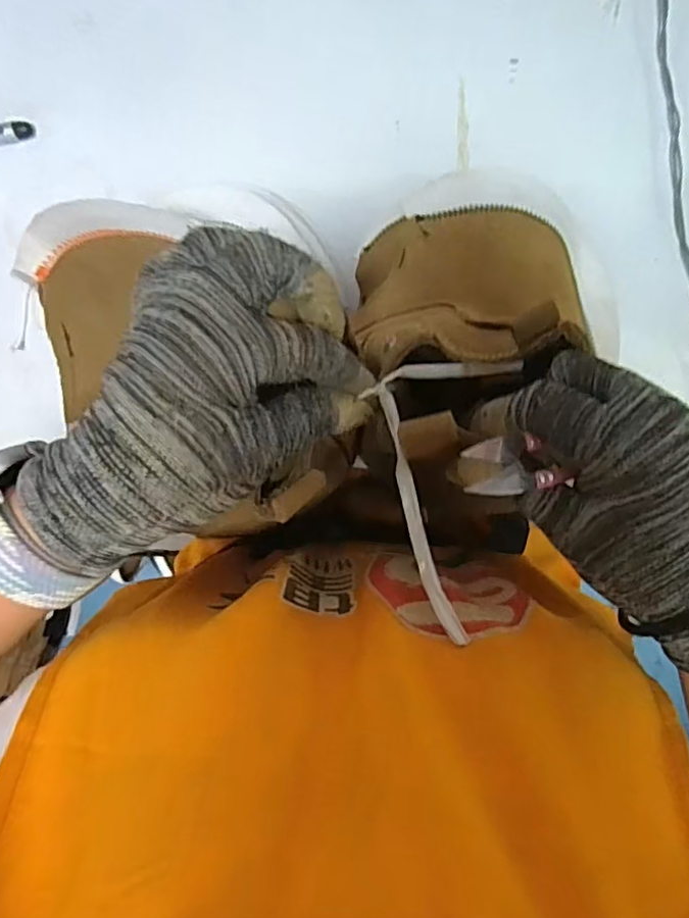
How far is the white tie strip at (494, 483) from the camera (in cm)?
26.1
